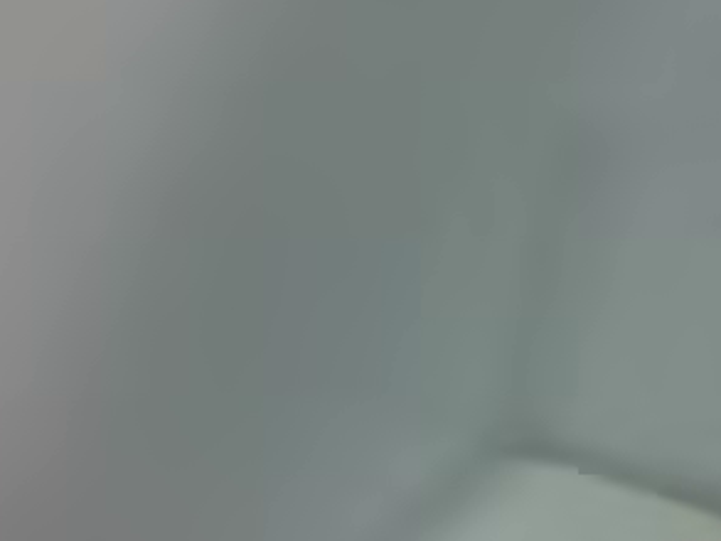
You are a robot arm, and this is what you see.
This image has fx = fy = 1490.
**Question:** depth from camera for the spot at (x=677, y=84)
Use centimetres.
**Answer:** About 78.8 centimetres.

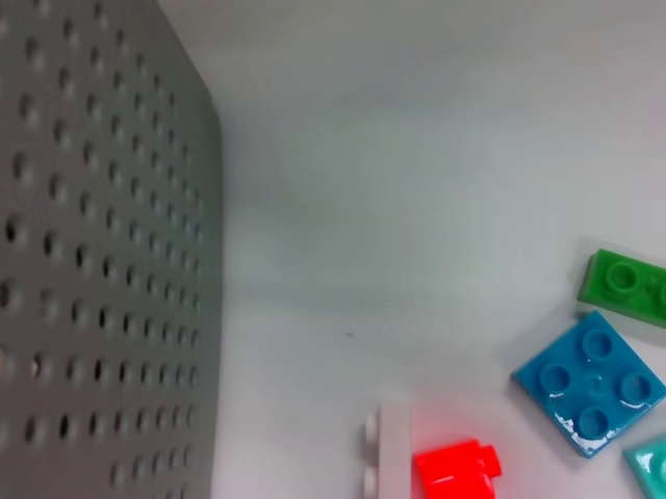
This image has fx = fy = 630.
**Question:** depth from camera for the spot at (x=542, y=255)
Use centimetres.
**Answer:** About 20.4 centimetres.

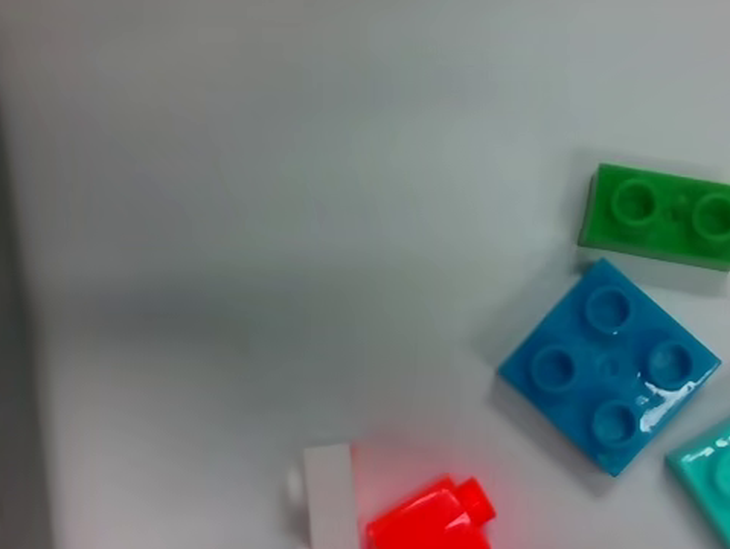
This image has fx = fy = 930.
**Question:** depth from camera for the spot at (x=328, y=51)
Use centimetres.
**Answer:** About 20.0 centimetres.

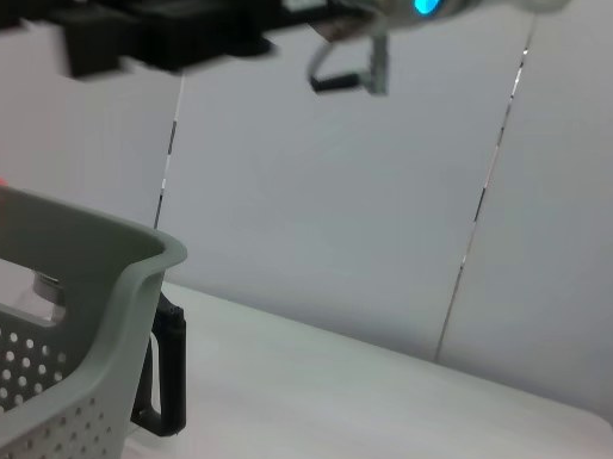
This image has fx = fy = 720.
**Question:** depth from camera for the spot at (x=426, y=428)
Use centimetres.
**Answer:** About 66.7 centimetres.

